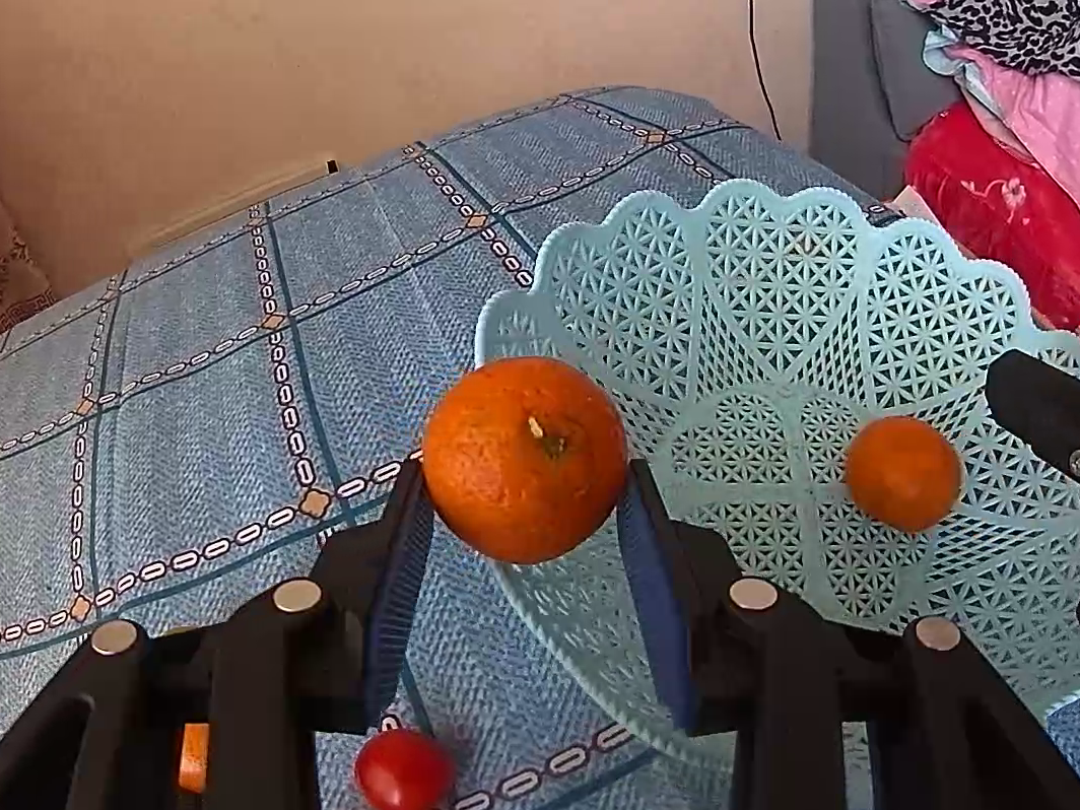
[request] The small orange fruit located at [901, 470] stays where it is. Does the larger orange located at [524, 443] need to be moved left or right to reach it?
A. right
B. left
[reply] A
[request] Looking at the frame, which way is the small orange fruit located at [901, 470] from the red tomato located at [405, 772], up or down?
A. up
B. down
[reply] A
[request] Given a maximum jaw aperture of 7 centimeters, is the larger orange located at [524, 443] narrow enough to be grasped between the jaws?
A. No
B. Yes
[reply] B
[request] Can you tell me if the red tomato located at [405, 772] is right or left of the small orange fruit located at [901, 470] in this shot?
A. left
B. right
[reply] A
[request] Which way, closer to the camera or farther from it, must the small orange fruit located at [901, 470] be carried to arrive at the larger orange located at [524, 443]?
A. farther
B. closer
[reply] B
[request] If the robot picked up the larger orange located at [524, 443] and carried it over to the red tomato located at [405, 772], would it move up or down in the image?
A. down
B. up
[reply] A
